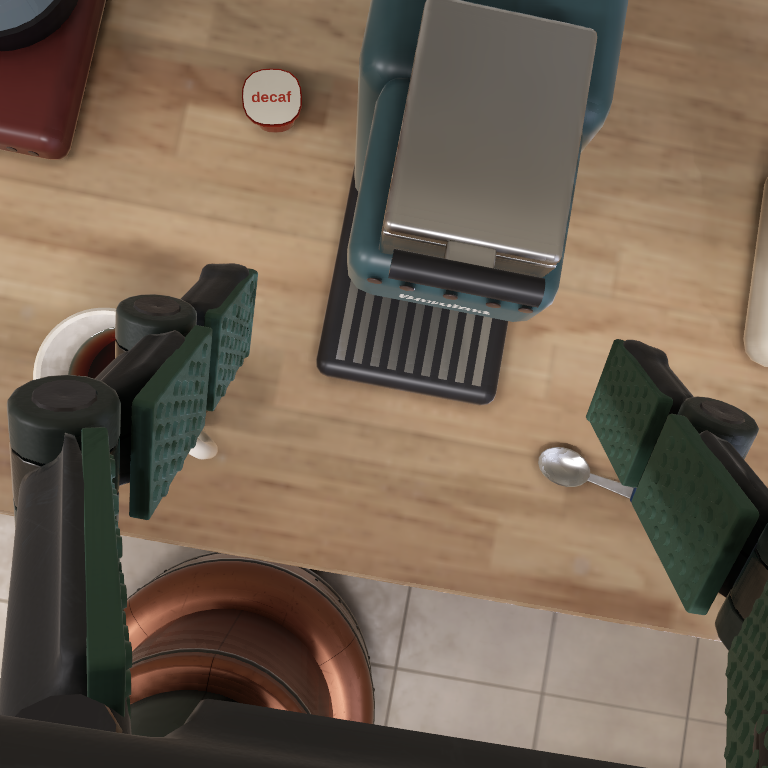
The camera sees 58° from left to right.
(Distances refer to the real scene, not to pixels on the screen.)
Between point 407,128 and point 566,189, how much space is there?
2.64 inches

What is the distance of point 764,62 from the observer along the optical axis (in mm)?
540

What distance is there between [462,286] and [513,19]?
4.38 inches

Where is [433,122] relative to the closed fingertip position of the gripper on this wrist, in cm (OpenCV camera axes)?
(0.8, -10.0, 10.2)

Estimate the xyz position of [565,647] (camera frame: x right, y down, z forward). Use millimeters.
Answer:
(366, 531, 1392)

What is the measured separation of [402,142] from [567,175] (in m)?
0.07

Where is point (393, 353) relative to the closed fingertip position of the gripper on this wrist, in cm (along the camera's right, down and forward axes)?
(-0.5, -1.8, 30.8)

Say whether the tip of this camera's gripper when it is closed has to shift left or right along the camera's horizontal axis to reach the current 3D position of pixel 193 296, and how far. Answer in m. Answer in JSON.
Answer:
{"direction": "left", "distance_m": 0.053}

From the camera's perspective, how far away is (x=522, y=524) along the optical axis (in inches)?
19.61

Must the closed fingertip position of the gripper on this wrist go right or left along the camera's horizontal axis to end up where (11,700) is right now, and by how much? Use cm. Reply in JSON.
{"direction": "left", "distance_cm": 4.9}

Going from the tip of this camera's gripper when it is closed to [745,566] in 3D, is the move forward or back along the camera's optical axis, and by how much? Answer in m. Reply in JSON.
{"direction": "back", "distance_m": 0.050}

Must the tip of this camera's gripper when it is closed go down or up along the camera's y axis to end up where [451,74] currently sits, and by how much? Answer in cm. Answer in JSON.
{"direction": "up", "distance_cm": 12.0}

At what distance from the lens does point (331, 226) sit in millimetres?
509

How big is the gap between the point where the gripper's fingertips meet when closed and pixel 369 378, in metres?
0.31

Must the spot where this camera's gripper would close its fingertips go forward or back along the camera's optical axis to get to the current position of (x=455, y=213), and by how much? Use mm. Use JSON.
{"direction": "forward", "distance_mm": 99}

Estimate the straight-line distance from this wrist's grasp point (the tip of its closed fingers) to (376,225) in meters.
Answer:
0.15

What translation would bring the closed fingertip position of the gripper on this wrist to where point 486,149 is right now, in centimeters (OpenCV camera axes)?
(2.9, -8.9, 10.2)

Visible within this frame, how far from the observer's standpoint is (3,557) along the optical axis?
1.34 metres

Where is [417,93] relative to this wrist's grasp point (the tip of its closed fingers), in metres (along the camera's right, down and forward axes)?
(0.002, -0.111, 0.102)

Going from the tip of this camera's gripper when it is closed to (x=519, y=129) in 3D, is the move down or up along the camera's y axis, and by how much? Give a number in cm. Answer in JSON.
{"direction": "up", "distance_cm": 9.8}
